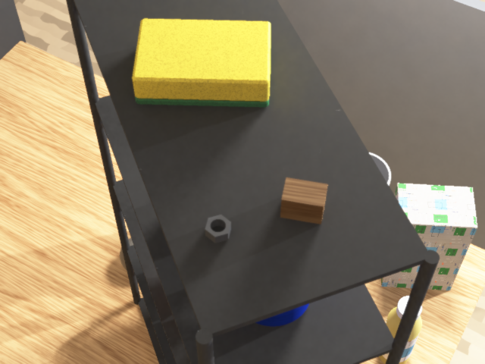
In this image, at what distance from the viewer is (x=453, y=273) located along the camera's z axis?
1144mm

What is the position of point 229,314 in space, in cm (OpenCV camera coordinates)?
(-0.9, 8.5, 52.4)

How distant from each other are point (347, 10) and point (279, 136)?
0.851m

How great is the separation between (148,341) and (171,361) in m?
0.182

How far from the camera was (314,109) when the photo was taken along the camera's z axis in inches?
24.64

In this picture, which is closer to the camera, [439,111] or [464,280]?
[464,280]

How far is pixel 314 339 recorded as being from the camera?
2.193 feet

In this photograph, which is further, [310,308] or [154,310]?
[154,310]

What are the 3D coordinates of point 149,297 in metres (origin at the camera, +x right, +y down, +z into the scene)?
(-0.115, 0.143, 1.010)

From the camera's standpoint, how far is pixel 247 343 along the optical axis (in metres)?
0.666

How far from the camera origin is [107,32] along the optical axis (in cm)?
67.4

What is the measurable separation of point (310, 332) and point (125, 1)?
320mm

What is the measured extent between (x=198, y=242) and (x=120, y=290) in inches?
25.80

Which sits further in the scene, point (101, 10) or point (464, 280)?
point (464, 280)

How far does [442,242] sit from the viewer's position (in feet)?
3.545

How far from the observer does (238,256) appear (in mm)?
549

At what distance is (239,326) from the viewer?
1.715 feet
